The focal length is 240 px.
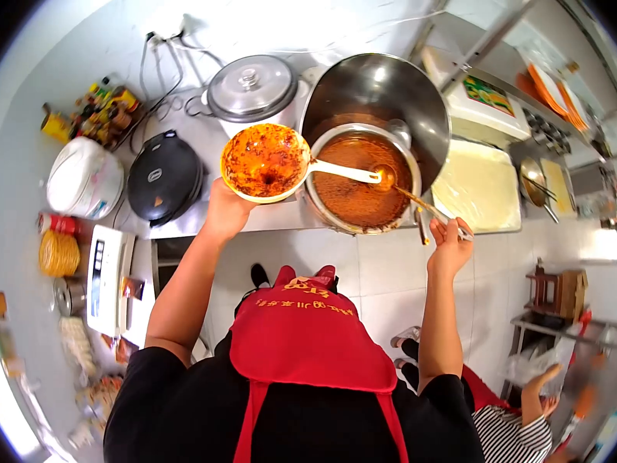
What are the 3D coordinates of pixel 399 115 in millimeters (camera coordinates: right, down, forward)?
(278, -362, 631)

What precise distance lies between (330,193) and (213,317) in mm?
1228

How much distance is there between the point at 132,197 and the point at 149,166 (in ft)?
0.378

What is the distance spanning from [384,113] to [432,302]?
1.871 feet

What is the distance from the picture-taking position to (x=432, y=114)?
22.66 inches

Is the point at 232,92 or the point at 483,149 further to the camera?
the point at 483,149

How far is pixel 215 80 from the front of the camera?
54.2 centimetres

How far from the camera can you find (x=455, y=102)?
0.542 m

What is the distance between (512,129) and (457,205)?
387 mm

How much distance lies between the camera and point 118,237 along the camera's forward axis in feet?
1.927

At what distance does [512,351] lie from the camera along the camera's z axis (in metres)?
1.521

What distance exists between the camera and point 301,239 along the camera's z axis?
147.0 cm

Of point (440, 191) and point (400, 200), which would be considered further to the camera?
point (440, 191)

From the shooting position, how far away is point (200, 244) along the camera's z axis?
13.05 inches

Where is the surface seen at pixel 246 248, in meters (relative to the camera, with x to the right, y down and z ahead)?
(-0.380, 0.103, 1.428)

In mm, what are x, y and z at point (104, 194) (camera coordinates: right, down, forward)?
(-692, -136, 571)

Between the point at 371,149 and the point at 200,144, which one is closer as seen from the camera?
the point at 371,149

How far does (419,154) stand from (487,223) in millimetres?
391

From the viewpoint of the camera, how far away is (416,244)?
1650 millimetres

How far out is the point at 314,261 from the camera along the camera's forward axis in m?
1.441

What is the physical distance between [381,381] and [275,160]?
31.6 cm
